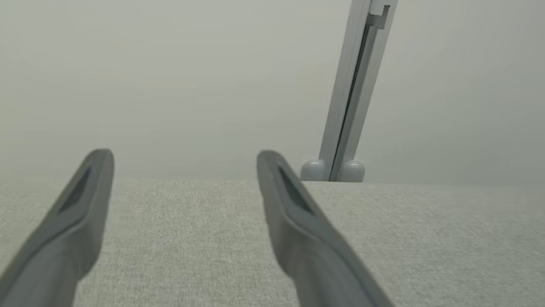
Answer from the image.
The camera is separated from the spot at [130, 124] by 0.60 metres.
Out of the spot at [518, 295] and the spot at [82, 180], the one further from the camera is the spot at [518, 295].
From the viewpoint of this photo, the spot at [218, 100] is 0.61 metres away.
The depth of the spot at [137, 35] is 0.54 metres.
For the spot at [22, 181] versus the spot at [19, 103], closer to the camera is the spot at [22, 181].
The spot at [22, 181] and the spot at [518, 295] sit about 0.39 metres from each other.
Going straight from the spot at [82, 180] to the spot at [19, 103] covers 0.59 metres.
